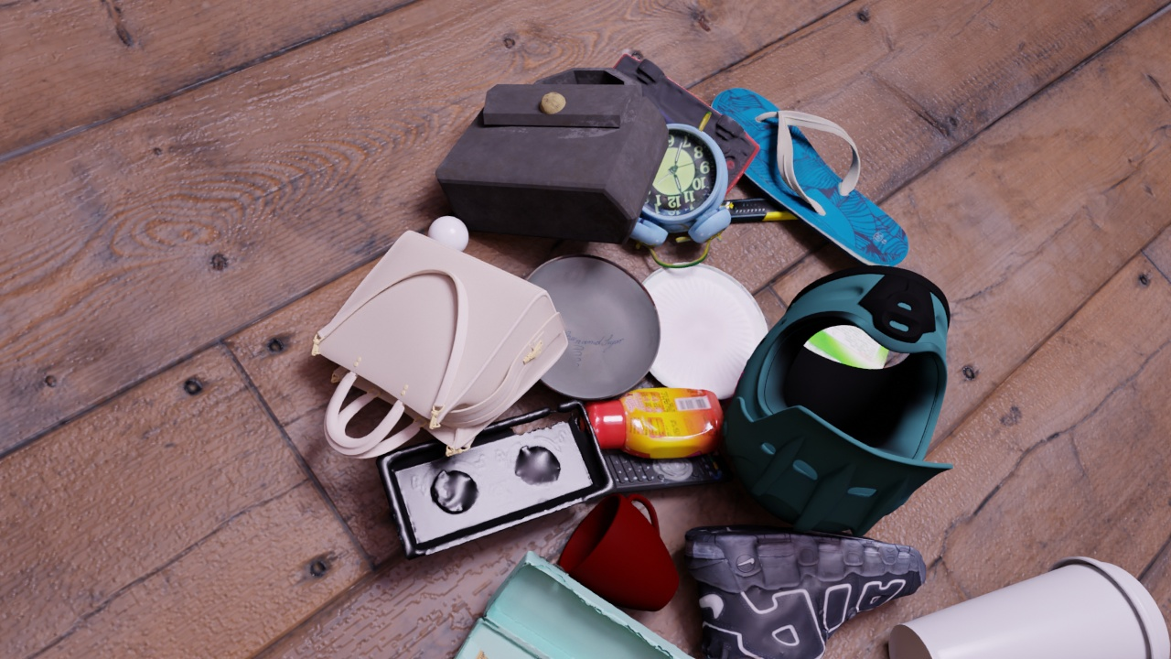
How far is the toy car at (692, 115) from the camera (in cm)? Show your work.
Edges: (627, 52), (743, 175)
True span across the view ≈ 19.0 cm
Apparent span = sqrt((743 - 627)^2 + (175 - 52)^2) = 169 px
Focal length ≈ 840 px
Distance from the camera = focal length * true span / apparent span = 840 * 19.0 / 169 = 94.4 cm
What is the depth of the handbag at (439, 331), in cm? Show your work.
Edges: (502, 269), (343, 455)
True span across the view ≈ 21.0 cm
Apparent span = sqrt((502 - 343)^2 + (455 - 269)^2) = 245 px
Distance from the camera = focal length * true span / apparent span = 840 * 21.0 / 245 = 72.0 cm
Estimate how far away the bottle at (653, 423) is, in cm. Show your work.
Edges: (588, 420), (722, 420)
True span across the view ≈ 12.8 cm
Apparent span = 722 - 588 = 134 px
Distance from the camera = focal length * true span / apparent span = 840 * 12.8 / 134 = 80.2 cm
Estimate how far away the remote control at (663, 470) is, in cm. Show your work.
Edges: (609, 471), (724, 471)
True span across the view ≈ 11.0 cm
Apparent span = 724 - 609 = 115 px
Distance from the camera = focal length * true span / apparent span = 840 * 11.0 / 115 = 80.3 cm
